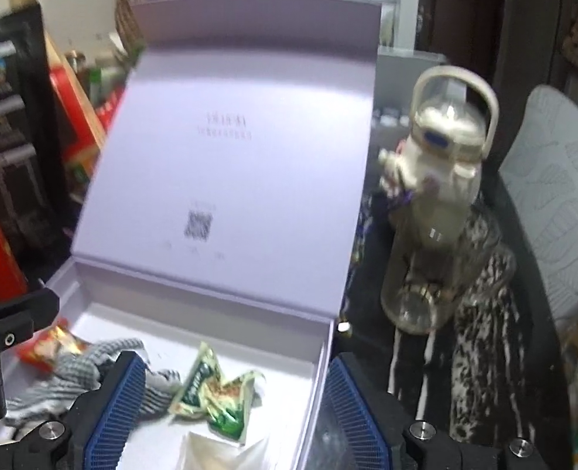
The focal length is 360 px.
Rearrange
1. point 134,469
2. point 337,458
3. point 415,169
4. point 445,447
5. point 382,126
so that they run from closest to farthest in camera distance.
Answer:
point 445,447 < point 134,469 < point 337,458 < point 415,169 < point 382,126

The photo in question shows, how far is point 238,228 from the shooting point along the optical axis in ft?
0.838

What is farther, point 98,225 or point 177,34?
point 177,34

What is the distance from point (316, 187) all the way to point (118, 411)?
0.669ft

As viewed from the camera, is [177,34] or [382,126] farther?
[382,126]

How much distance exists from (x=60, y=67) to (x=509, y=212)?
0.619 meters

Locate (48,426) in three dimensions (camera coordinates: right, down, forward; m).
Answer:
(-0.057, 0.046, 0.064)

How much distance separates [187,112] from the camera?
282mm

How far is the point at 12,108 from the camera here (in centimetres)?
23.9

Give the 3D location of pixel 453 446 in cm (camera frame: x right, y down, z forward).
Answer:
(4.2, 4.9, 7.0)

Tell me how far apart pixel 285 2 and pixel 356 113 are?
11.0cm

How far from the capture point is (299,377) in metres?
0.259

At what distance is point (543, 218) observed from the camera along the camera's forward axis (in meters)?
0.467

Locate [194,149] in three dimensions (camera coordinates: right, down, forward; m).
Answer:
(-0.073, -0.068, 0.273)

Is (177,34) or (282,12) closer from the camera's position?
(282,12)

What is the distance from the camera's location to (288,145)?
0.266 meters

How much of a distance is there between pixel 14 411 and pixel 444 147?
15.88 inches

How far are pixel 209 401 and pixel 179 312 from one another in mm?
79

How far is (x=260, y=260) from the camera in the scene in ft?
0.817

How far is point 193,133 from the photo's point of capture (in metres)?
0.277

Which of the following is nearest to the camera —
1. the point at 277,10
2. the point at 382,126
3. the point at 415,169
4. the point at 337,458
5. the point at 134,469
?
the point at 134,469

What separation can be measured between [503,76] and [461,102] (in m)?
3.376

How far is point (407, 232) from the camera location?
0.264 m
